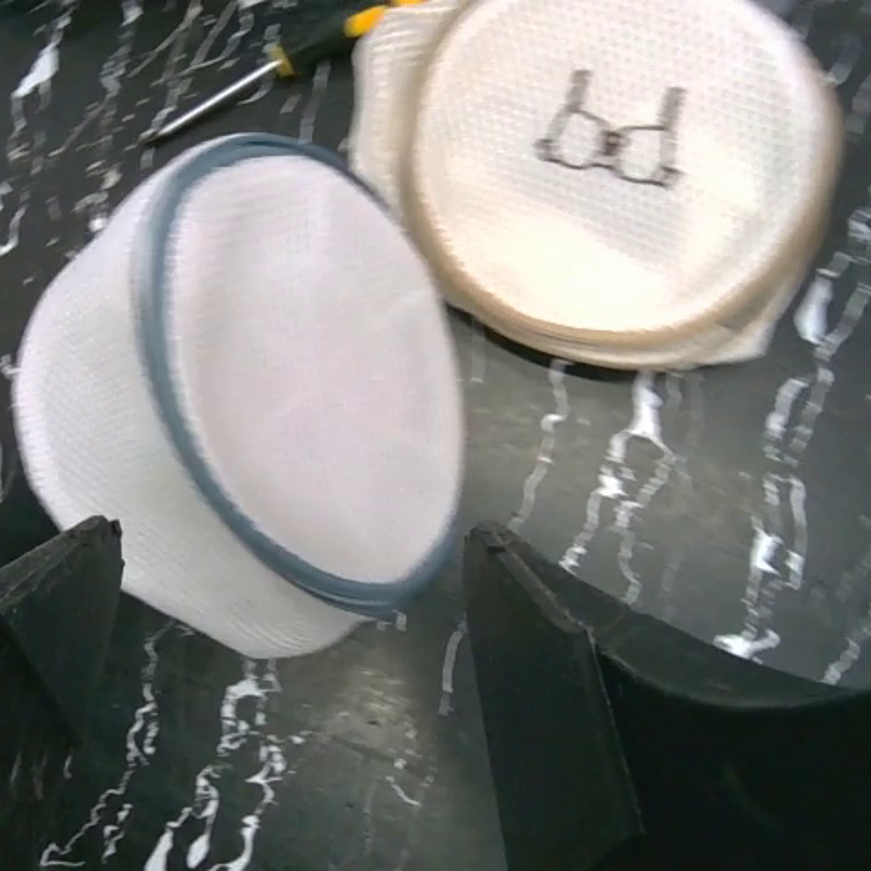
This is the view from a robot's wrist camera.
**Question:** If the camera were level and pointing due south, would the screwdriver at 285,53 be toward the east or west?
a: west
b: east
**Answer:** b: east

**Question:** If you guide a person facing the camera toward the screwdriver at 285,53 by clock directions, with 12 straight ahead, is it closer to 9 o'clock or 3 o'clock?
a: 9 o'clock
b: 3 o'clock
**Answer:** b: 3 o'clock

